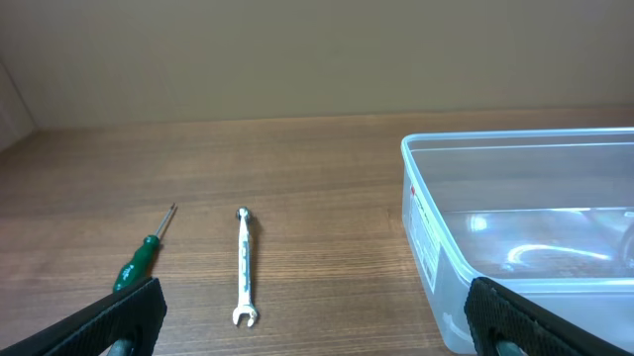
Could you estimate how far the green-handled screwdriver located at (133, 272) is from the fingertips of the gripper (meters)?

The fingertips are 0.269 meters from the green-handled screwdriver located at (133, 272).

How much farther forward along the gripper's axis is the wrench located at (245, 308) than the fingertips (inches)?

Around 4.9 inches forward.

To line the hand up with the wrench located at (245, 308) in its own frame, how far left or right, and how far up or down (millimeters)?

The in-plane displacement from the gripper axis to the wrench located at (245, 308) amounts to 61 millimeters to the left and 144 millimeters down.

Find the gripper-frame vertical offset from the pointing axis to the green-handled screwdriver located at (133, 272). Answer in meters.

In the gripper frame, the vertical correction needed to align with the green-handled screwdriver located at (133, 272) is 0.136 meters down.

